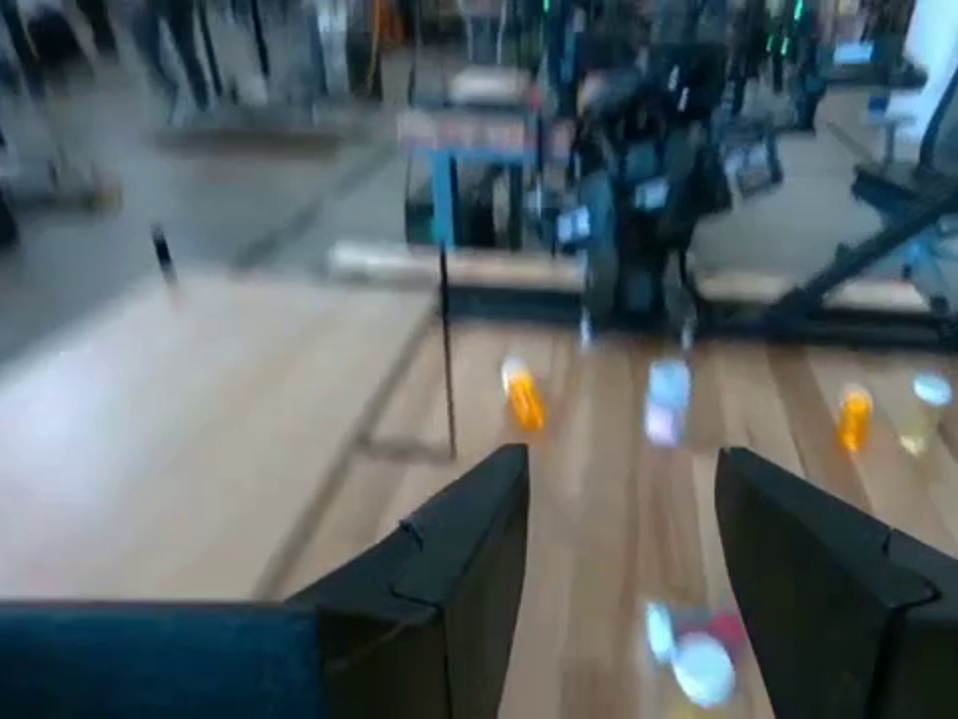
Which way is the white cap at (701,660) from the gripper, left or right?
right
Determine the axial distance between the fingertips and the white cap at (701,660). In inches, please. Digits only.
6
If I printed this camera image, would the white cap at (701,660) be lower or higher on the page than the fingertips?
lower
